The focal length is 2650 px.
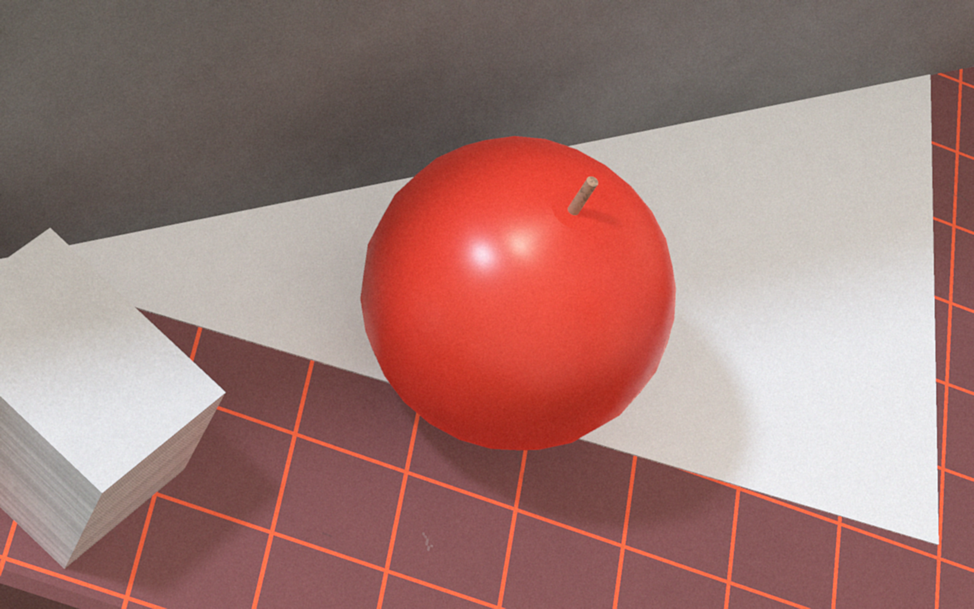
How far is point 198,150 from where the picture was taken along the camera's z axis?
0.558 m

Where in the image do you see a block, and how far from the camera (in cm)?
(87, 400), 51.1 cm

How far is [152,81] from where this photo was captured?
0.526 m

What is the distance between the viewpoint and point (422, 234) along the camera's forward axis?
540 millimetres

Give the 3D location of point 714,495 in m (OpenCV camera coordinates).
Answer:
(0.051, 0.043, 0.593)

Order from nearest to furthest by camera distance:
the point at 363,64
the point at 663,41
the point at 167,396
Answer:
the point at 167,396 → the point at 363,64 → the point at 663,41

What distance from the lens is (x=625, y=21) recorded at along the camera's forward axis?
59.5 centimetres

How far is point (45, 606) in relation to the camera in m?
0.523

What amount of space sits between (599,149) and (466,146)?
0.276 feet

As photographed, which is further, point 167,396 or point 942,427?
point 942,427

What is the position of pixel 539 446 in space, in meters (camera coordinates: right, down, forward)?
(0.011, 0.030, 0.556)

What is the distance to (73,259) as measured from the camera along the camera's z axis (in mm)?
528

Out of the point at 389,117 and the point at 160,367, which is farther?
the point at 389,117

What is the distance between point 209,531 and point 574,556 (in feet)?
0.267

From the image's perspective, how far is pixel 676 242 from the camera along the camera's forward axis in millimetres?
632

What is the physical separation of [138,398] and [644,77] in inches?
6.56

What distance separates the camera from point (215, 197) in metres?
0.579

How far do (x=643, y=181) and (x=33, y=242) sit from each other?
171 mm
